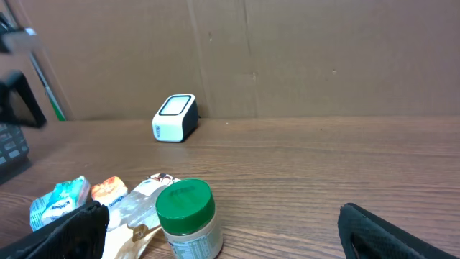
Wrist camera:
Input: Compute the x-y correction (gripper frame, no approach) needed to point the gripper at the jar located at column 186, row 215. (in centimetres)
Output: 4.4 centimetres left and 11.1 centimetres down.
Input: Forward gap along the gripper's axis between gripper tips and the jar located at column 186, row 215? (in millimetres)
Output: About 110 millimetres.
